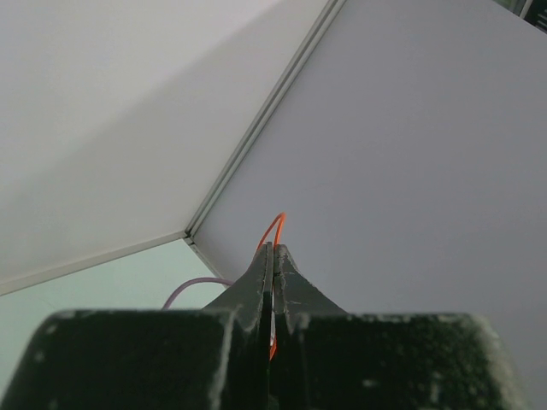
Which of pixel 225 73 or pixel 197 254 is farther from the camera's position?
pixel 197 254

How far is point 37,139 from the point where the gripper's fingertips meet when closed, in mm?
523

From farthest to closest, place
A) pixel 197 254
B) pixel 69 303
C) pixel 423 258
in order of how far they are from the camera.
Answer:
pixel 197 254
pixel 423 258
pixel 69 303

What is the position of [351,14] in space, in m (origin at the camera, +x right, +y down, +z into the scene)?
(0.183, -0.470, 0.807)

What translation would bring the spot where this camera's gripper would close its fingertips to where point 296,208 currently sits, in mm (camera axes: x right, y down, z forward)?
(57, -14, 795)

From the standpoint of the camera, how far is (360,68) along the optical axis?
0.810 m

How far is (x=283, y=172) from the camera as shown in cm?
94.7

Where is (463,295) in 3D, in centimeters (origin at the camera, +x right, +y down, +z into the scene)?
(43.2, 20.2, 76.5)

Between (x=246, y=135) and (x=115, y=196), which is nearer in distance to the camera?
(x=115, y=196)

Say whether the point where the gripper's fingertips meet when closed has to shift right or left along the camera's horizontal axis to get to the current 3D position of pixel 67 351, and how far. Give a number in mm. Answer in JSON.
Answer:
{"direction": "left", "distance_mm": 18}

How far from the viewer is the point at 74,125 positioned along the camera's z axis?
21.07 inches

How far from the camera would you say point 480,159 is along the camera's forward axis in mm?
712

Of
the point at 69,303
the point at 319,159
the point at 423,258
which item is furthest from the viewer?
the point at 319,159

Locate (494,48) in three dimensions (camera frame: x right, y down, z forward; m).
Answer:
(0.446, -0.326, 0.677)

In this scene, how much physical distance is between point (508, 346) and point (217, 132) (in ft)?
2.769

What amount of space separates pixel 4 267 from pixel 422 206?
2.913 feet

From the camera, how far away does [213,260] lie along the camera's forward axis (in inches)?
43.88

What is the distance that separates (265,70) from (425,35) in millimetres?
370

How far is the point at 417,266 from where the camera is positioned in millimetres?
805

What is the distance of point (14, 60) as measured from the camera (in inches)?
16.22

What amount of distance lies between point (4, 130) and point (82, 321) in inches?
22.44

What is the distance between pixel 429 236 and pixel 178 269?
66.8 centimetres

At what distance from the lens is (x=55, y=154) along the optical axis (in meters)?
0.546

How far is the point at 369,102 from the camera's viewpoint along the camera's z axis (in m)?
0.809

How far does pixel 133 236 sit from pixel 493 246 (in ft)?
2.895

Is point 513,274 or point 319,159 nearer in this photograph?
point 513,274

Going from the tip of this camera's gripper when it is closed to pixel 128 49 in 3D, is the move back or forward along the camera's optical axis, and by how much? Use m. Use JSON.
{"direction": "forward", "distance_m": 0.365}
